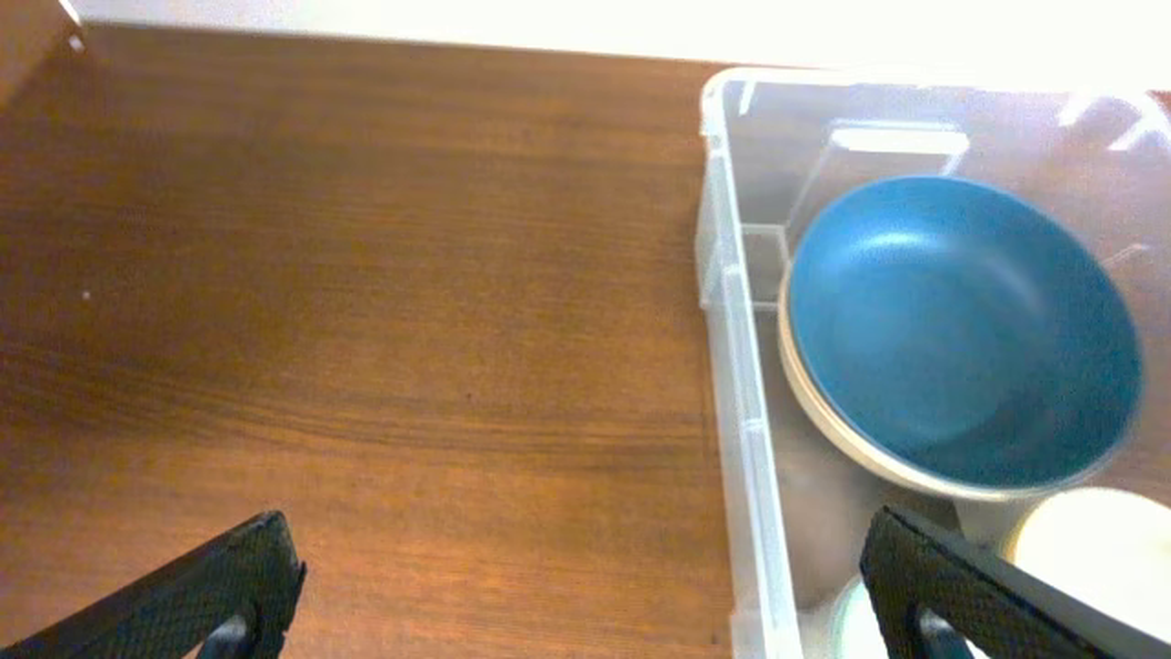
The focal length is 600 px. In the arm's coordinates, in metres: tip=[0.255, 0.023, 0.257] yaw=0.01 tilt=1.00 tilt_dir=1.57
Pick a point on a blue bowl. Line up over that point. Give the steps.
Blue bowl: pixel (961, 323)
Where the gripper would land: (573, 645)
Offset right in the image ≈ 0.258 m
Offset up in the image ≈ 0.192 m
Image right, in the arm's axes = (cos(yaw), sin(yaw)) = (cos(0.01), sin(0.01)) = (1.000, 0.010)
Image up, in the arm's axes = (-sin(yaw), cos(yaw)) = (-0.010, 1.000)
Move = offset right × image right + offset up × image up = 0.258 × (1.000, 0.010) + 0.192 × (-0.010, 1.000) = (0.256, 0.195) m
Target = tip + move = (0.255, 0.023) + (0.256, 0.195) = (0.511, 0.218) m
Distance to move = √(0.256² + 0.195²) = 0.322 m
Lined up before moving (within 0.02 m)? 0.322 ≥ 0.02, so no
